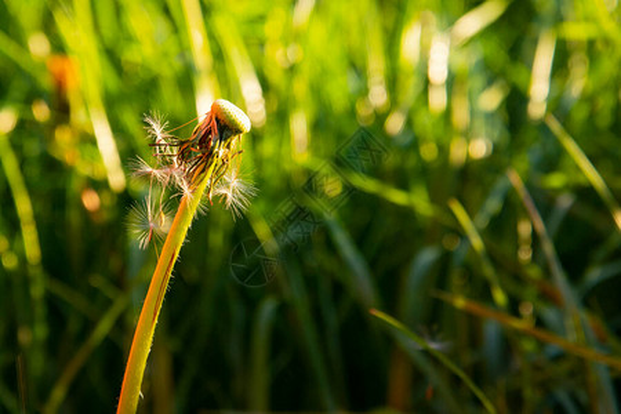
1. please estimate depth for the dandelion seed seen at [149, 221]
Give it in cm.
22.9 cm.
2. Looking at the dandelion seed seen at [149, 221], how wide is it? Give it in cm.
0.9 cm.
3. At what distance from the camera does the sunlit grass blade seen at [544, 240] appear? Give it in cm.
33.4 cm.
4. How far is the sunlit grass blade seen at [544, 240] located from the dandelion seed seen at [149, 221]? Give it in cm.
15.0 cm.
